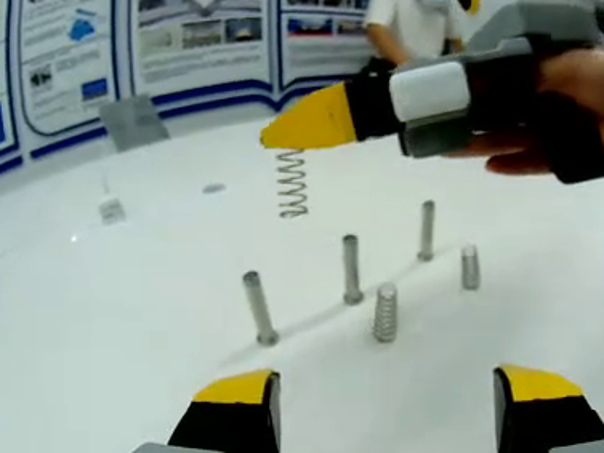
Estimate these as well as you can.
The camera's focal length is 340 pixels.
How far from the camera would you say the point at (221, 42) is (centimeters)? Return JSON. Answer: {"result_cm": 196.2}
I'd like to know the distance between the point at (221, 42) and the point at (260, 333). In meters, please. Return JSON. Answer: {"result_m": 2.205}
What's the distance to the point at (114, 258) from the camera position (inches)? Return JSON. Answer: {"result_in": 14.6}
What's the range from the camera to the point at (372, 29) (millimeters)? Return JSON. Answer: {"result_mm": 1316}
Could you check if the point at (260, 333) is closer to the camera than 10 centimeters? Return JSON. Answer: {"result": false}
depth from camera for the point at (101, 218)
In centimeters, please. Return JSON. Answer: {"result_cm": 48.8}
